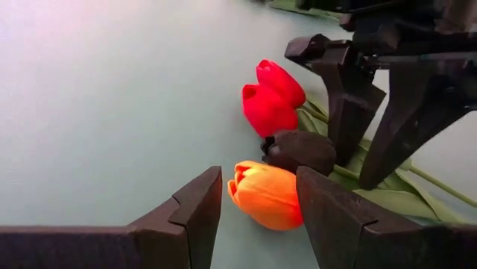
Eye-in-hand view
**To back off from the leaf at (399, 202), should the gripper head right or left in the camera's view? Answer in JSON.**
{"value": "left"}

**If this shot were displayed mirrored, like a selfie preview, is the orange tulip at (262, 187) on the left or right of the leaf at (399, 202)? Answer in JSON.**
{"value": "right"}

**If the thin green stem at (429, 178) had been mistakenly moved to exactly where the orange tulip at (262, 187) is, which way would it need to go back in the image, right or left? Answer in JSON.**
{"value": "right"}

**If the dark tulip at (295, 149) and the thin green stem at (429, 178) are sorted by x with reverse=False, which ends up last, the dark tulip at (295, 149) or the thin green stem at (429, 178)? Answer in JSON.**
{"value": "the thin green stem"}

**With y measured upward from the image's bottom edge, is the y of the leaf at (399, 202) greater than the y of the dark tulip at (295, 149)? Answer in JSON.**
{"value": "no"}

